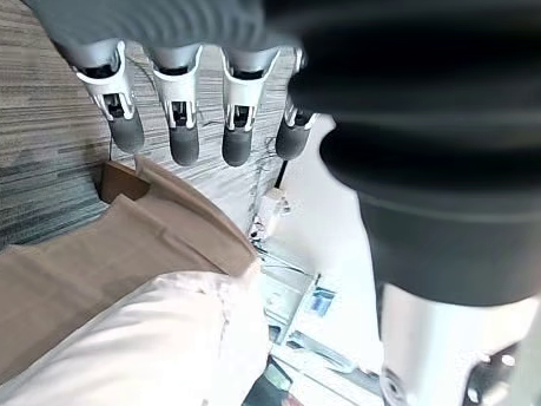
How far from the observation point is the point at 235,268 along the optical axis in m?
0.777

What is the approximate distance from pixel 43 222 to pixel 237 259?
49.2 centimetres

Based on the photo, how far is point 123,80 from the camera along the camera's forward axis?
0.409 ft

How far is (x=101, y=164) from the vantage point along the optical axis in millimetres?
984

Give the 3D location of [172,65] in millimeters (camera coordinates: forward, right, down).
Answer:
(131, -34, -47)

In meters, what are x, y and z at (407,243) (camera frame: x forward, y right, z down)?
(0.089, 0.032, 0.010)

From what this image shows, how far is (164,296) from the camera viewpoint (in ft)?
1.755

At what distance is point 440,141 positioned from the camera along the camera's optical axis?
7.2 cm

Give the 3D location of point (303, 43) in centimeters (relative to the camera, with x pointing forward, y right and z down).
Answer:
(7.3, 0.6, -2.9)

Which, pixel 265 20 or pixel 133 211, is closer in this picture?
pixel 265 20

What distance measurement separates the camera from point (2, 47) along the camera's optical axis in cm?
66.7

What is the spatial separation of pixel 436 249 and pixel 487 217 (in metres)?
0.015

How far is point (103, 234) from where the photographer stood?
0.674 meters

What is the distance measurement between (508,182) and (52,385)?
0.437 m

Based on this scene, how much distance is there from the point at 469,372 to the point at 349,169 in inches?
3.00

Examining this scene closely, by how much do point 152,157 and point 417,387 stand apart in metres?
1.175

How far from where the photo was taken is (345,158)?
0.280 feet

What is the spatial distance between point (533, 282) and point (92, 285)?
1.884ft

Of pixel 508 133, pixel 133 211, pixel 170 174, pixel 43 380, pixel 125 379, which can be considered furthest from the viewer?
pixel 170 174

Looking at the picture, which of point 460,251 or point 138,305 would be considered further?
point 138,305

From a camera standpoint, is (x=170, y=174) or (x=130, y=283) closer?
(x=130, y=283)

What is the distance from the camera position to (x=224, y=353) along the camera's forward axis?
25.76 inches

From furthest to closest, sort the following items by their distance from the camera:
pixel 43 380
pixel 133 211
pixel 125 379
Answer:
pixel 133 211, pixel 125 379, pixel 43 380
